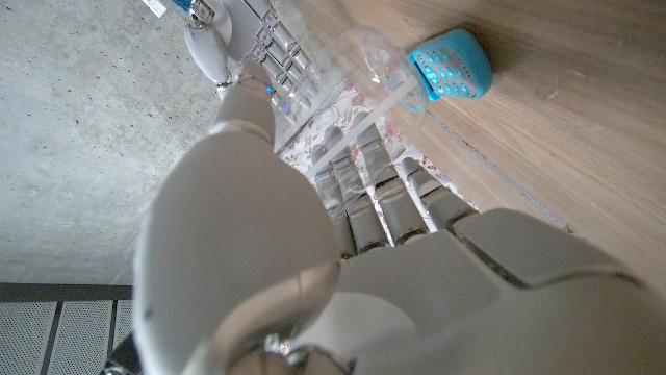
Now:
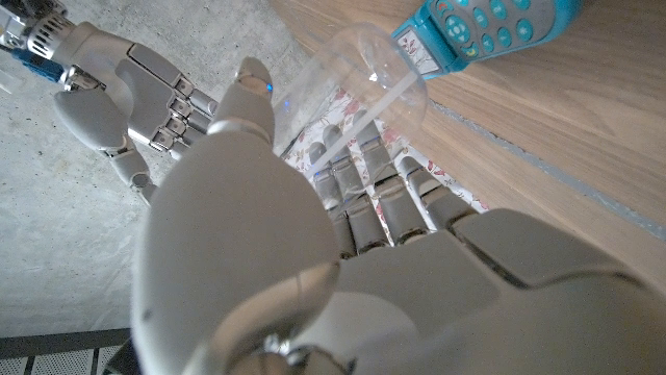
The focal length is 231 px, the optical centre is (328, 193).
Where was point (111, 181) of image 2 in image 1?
[136, 152]
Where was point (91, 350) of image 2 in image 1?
[110, 301]
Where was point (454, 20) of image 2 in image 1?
[429, 69]
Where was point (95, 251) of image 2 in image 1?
[118, 213]
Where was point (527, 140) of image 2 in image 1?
[485, 150]
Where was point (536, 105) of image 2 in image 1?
[486, 128]
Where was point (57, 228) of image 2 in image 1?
[87, 190]
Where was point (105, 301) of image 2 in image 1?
[124, 259]
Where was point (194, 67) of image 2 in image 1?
hidden
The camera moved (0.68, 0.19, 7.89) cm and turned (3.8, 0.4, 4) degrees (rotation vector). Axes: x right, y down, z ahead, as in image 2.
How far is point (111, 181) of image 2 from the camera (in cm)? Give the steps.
Same point in image 1: (136, 152)
Lens distortion: small
With the camera's turn undone = (136, 152) rotated by (-3.8, -0.4, -4) degrees = (133, 181)
Parallax in x = 133 - 111 = 22 px
Pixels from centre = 133 - 328 = -195 px
Depth = (focal length · move right - pixels from centre · move ahead) / parallax = (231 · 0.68 - (-195) · 7.89) / 22 = (157.08 - (-1538.55)) / 22 = 1695.63 / 22 = 77.1 cm
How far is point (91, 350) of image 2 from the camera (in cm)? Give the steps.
Same point in image 1: (110, 301)
Lens distortion: small, but non-square pixels can throw off triangulation
Depth ≈ 108.5 cm
